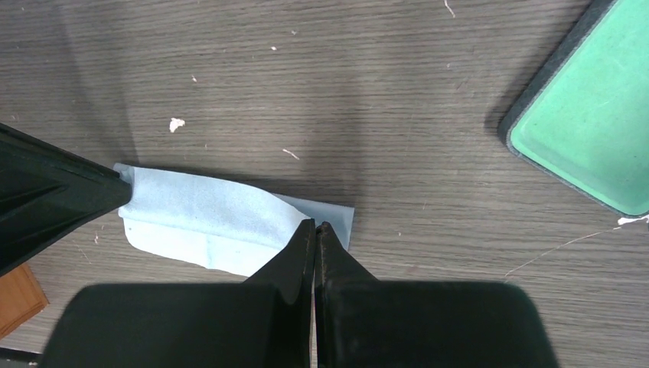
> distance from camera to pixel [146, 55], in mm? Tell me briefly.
Measured from the camera, pixel [146, 55] is 167 millimeters away.
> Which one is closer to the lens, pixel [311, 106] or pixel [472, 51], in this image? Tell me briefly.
Between pixel [311, 106] and pixel [472, 51], the one more in the foreground is pixel [472, 51].
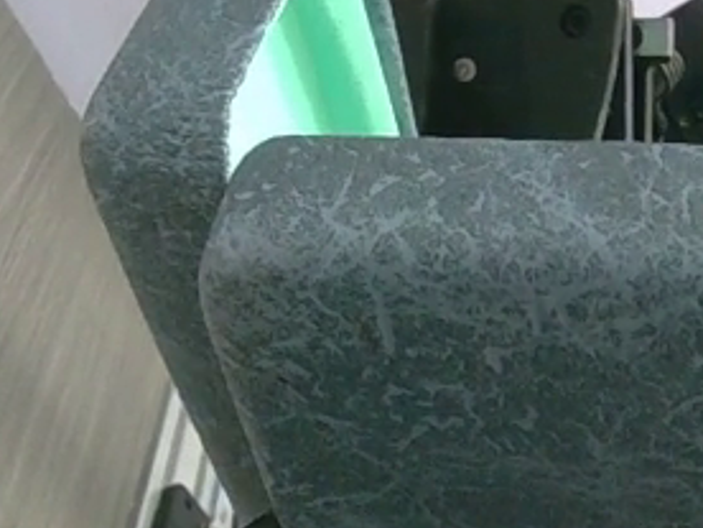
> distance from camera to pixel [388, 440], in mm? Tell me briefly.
Measured from the camera, pixel [388, 440] is 111 millimeters away.
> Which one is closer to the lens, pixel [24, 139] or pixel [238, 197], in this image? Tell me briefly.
Between pixel [24, 139] and pixel [238, 197], the one more in the foreground is pixel [238, 197].
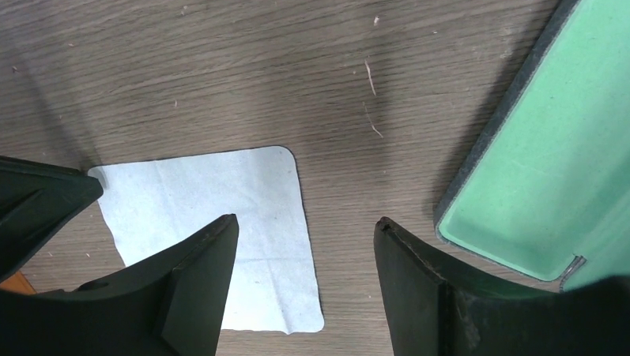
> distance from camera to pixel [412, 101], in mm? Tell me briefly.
Measured from the camera, pixel [412, 101] is 165 millimeters away.
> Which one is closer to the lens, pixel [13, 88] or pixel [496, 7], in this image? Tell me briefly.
Between pixel [13, 88] and pixel [496, 7], the one more in the foreground is pixel [496, 7].
